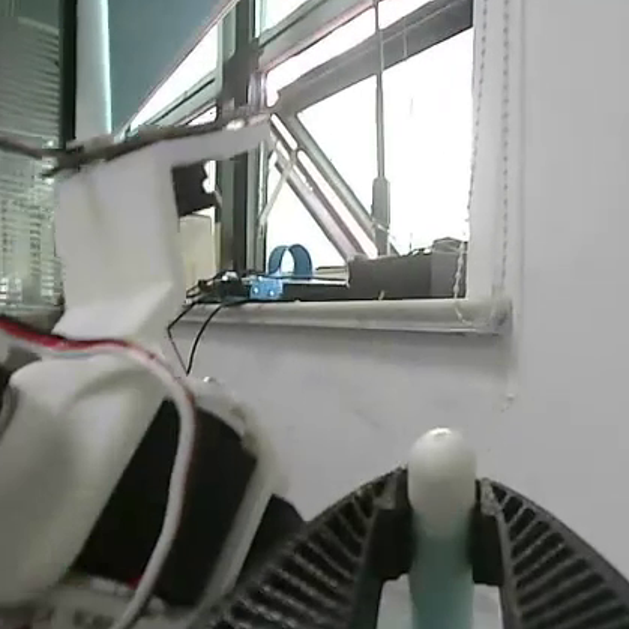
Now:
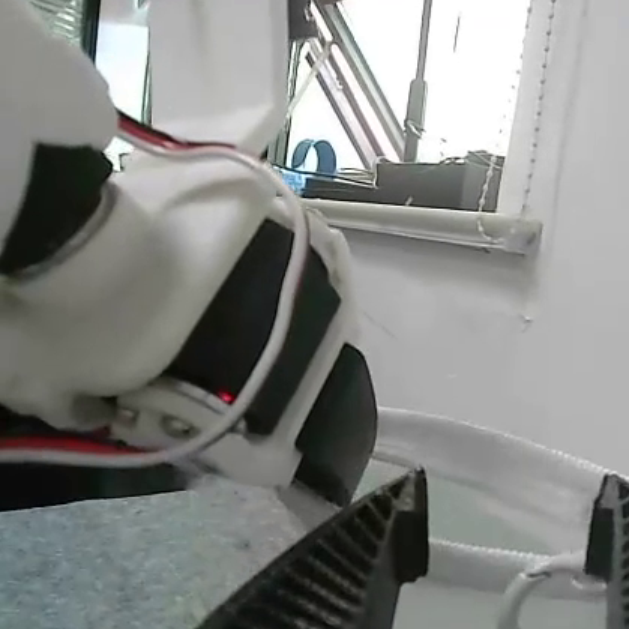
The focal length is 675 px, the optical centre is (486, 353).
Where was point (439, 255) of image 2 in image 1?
[416, 344]
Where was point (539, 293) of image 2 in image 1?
[517, 370]
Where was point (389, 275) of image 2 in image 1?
[371, 368]
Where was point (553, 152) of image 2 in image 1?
[513, 234]
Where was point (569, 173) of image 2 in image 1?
[531, 252]
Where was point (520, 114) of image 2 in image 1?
[477, 203]
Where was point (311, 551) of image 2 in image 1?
on the gripper
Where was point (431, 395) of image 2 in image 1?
hidden
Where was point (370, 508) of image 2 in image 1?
on the gripper
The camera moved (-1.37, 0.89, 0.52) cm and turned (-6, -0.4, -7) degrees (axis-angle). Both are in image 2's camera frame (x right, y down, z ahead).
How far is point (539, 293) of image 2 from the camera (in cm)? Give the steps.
Same point in image 1: (517, 370)
Lens distortion: small
Without the rotation = (517, 370) rotated by (6, 0.4, 7) degrees = (524, 303)
Shift in x = 524 - 539 = -15 px
Pixels from centre = 524 - 486 = 38 px
Depth = (focal length * move right - pixels from centre * move ahead) / shift = (675 * (-1.37) - 38 * 0.52) / (-15) = (-924.75 - 19.76) / (-15) = -944.51 / (-15) = 63.0 cm
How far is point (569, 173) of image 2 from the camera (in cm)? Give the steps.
Same point in image 1: (531, 252)
Lens distortion: small
Without the rotation = (531, 252) rotated by (6, 0.4, 7) degrees = (553, 185)
Shift in x = 553 - 569 = -16 px
Pixels from centre = 553 - 486 = 67 px
Depth = (focal length * move right - pixels from centre * move ahead) / shift = (675 * (-1.37) - 67 * 0.52) / (-16) = (-924.75 - 34.84) / (-16) = -959.59 / (-16) = 60.0 cm
